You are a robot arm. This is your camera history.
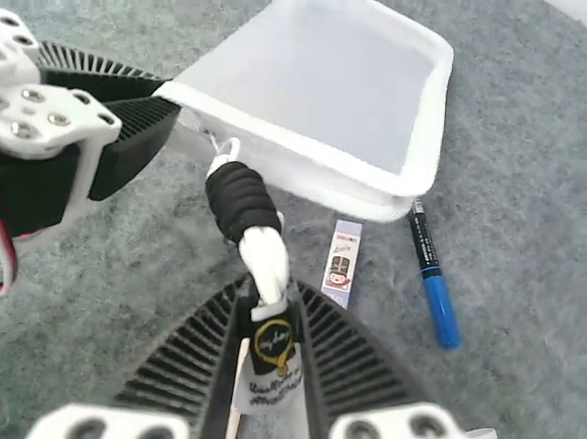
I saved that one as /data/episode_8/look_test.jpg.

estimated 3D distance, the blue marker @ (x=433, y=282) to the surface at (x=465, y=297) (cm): 2.5
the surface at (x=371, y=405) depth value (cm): 8.1
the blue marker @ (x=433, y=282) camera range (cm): 24.0
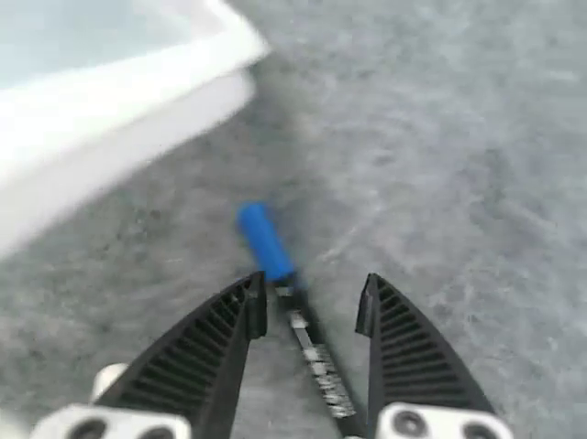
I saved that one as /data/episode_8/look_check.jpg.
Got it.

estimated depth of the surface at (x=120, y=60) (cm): 14.5
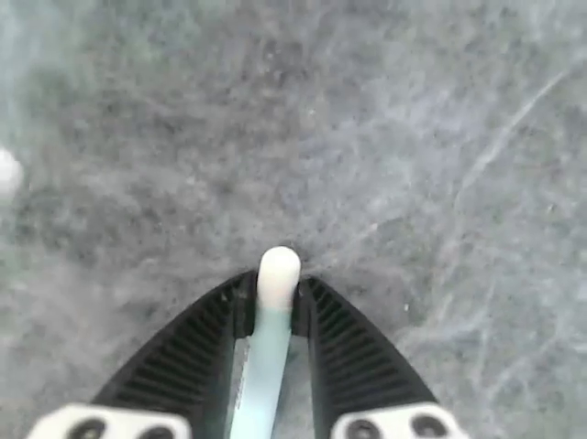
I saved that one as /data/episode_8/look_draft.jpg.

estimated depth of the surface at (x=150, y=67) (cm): 10.7
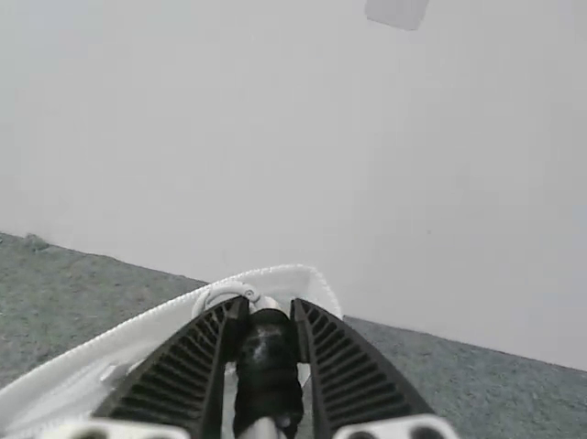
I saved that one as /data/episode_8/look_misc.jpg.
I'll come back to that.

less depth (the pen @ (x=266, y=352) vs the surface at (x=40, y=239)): pen @ (x=266, y=352)
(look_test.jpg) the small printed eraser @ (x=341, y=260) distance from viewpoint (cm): 23.7
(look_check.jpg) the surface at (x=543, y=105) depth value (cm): 16.6
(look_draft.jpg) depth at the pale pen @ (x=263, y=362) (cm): 11.7
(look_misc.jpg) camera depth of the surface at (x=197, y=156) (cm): 47.6
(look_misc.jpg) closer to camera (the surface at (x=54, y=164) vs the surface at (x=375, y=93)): surface at (x=375, y=93)
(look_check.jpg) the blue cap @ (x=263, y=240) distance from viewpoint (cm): 13.6
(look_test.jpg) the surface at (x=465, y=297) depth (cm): 24.9
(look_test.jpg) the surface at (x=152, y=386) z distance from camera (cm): 8.4
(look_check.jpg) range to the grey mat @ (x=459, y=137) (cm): 16.1
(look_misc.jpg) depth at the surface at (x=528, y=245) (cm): 46.2
